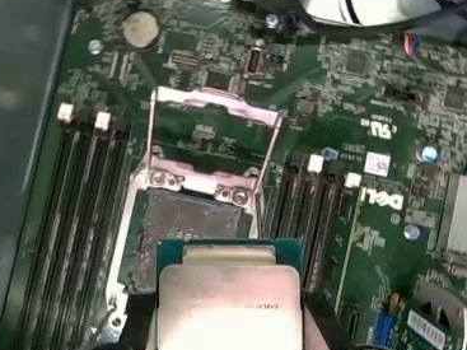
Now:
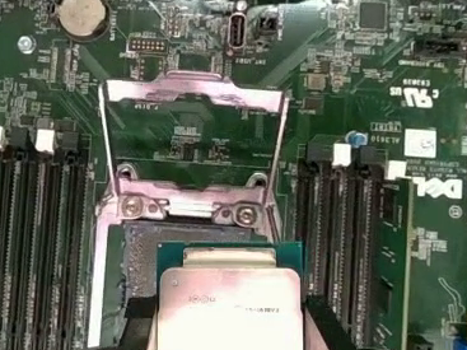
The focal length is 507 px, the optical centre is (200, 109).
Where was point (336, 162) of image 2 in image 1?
[311, 168]
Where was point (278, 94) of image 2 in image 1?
[276, 114]
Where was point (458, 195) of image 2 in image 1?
[399, 207]
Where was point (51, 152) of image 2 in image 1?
[105, 129]
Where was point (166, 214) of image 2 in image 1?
[180, 187]
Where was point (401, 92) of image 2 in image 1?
[369, 124]
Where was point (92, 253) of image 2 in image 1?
[122, 208]
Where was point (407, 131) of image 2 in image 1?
[369, 154]
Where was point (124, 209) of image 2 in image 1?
[150, 179]
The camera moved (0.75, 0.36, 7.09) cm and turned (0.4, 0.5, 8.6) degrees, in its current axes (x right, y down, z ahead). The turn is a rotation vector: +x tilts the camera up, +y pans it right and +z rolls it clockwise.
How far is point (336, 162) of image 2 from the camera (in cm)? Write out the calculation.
In image 1: (311, 168)
Lens distortion: small
Without the rotation = (311, 168) rotated by (-0.4, -0.5, -8.6) degrees = (314, 155)
Parallax in x = 314 − 336 = -22 px
Pixels from centre = 314 − 200 = 114 px
Depth = (focal length × move right − pixels from centre × move ahead) / parallax = (507 × 0.75 − 114 × 7.09) / (-22) = (380.25 − 808.26) / (-22) = -428.01 / (-22) = 19.5 cm
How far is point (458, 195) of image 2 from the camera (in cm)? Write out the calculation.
In image 1: (399, 207)
Lens distortion: small
Without the rotation = (399, 207) rotated by (-0.4, -0.5, -8.6) degrees = (407, 180)
Parallax in x = 407 − 458 = -51 px
Pixels from centre = 407 − 200 = 207 px
Depth = (focal length × move right − pixels from centre × move ahead) / parallax = (507 × 0.75 − 207 × 7.09) / (-51) = (380.25 − 1467.63) / (-51) = -1087.38 / (-51) = 21.3 cm
